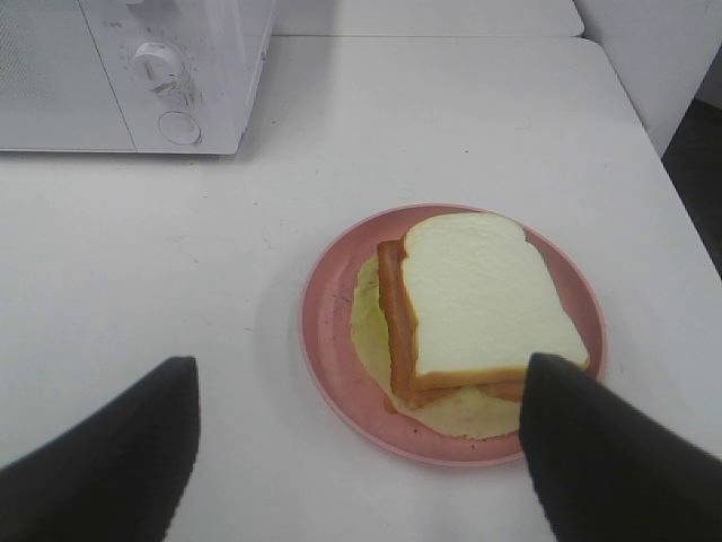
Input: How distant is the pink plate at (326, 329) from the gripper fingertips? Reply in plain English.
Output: It measures 11 inches.
